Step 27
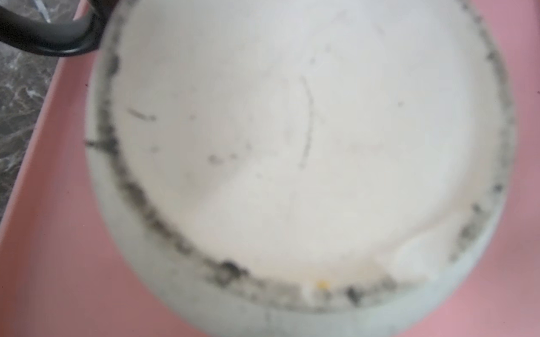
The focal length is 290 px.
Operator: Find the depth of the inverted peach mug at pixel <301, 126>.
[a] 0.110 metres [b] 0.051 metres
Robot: b
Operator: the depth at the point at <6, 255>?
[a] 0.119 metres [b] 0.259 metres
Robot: a
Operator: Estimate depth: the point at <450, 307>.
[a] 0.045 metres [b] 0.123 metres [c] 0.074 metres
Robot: b
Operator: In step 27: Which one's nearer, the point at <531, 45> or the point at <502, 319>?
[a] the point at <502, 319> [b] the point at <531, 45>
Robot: a
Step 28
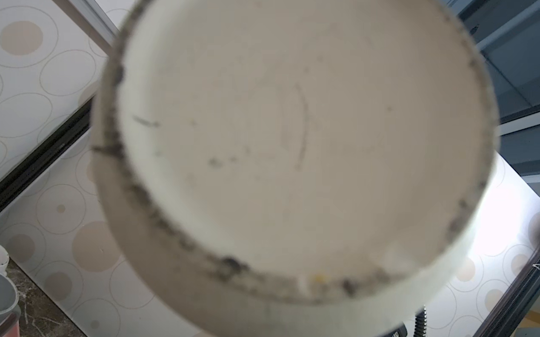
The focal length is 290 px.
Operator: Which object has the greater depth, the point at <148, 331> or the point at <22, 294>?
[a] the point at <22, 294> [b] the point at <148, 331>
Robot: b
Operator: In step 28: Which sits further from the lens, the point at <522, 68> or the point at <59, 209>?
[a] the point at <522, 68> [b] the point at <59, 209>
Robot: a
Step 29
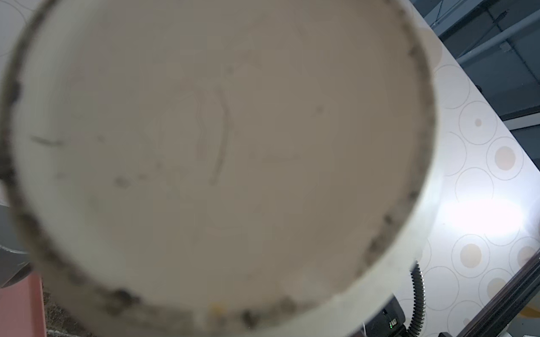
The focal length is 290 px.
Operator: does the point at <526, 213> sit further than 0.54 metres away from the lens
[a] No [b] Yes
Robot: b
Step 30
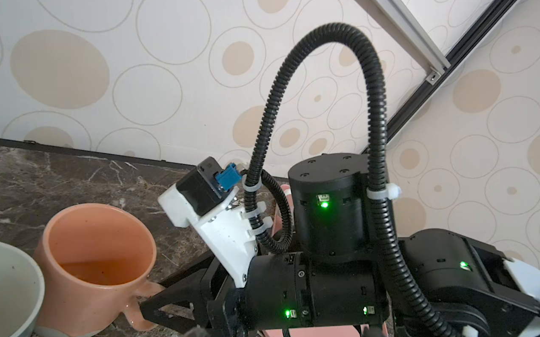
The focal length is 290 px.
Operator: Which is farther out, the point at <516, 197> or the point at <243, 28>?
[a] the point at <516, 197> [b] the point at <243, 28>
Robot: a
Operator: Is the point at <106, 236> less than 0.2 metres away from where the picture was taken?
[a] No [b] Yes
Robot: a
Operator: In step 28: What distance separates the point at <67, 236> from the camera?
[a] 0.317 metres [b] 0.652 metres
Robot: b
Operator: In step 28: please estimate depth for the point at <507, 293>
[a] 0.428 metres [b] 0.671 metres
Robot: b
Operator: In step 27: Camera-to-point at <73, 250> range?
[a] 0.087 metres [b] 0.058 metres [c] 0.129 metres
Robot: c
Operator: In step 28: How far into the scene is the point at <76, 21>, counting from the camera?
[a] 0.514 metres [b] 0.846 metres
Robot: a
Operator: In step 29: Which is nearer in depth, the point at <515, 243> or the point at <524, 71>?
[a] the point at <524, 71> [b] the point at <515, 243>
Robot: b
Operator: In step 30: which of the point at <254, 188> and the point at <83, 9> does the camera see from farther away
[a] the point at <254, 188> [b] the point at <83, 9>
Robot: b
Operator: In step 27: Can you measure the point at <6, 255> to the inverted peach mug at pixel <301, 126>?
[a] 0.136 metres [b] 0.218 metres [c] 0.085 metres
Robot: a
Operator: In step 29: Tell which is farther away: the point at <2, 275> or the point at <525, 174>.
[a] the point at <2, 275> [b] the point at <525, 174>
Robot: b
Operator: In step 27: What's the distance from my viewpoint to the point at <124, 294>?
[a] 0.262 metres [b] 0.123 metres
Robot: b
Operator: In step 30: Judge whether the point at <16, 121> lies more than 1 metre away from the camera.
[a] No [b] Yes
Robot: a
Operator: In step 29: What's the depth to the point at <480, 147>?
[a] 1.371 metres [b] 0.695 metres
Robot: b
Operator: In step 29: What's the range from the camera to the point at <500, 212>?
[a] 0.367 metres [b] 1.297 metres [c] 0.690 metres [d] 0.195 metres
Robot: c
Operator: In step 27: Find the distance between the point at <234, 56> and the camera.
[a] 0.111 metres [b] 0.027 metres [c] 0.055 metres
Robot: c
